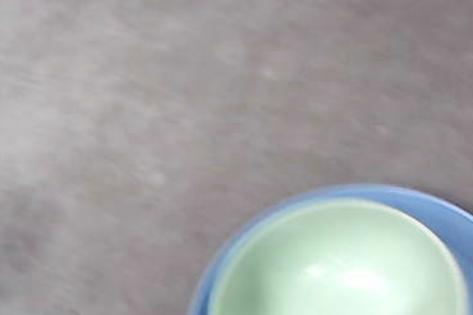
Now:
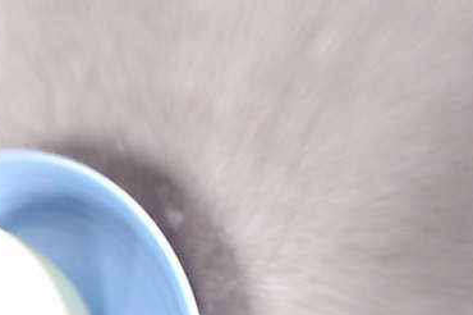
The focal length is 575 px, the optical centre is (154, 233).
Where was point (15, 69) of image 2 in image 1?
[195, 135]
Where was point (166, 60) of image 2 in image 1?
[290, 131]
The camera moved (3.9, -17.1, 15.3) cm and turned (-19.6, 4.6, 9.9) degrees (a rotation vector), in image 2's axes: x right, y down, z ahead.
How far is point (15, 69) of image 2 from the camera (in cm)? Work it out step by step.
In image 1: (195, 135)
Lens distortion: small
Without the rotation = (195, 135) rotated by (19.6, -4.6, -9.9) degrees = (113, -90)
Disparity in y = -90 − 69 = -159 px
Pixels from centre = -90 − 233 = -323 px
Depth = (focal length × move down − pixels from centre × move ahead) ÷ disparity = (575 × (-17.1) − (-323) × 15.3) ÷ (-159) = (-9832.5 − (-4941.9)) ÷ (-159) = -4890.6 ÷ (-159) = 30.8 cm
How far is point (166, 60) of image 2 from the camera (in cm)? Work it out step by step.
In image 1: (290, 131)
Lens distortion: small
Without the rotation = (290, 131) rotated by (19.6, -4.6, -9.9) degrees = (217, -112)
Disparity in y = -112 − 60 = -172 px
Pixels from centre = -112 − 233 = -345 px
Depth = (focal length × move down − pixels from centre × move ahead) ÷ disparity = (575 × (-17.1) − (-345) × 15.3) ÷ (-172) = (-9832.5 − (-5278.5)) ÷ (-172) = -4554 ÷ (-172) = 26.5 cm
